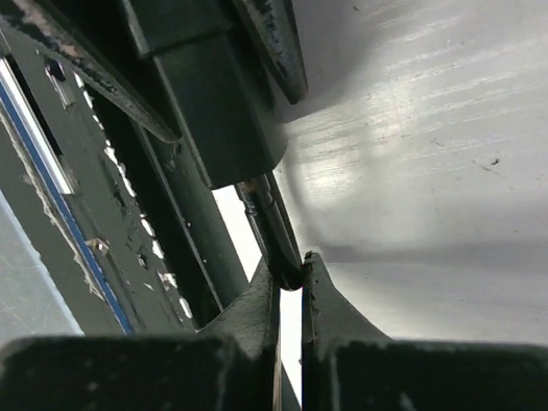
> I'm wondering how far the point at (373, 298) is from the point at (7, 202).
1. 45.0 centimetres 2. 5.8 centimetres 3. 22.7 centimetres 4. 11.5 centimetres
3
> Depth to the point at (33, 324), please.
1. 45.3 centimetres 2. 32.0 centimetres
2
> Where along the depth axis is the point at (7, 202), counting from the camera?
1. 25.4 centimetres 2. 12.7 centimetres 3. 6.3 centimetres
1
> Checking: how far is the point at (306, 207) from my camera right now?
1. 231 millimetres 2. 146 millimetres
2
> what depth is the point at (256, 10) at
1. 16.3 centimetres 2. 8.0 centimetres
2
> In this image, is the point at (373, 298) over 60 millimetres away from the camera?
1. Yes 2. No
1
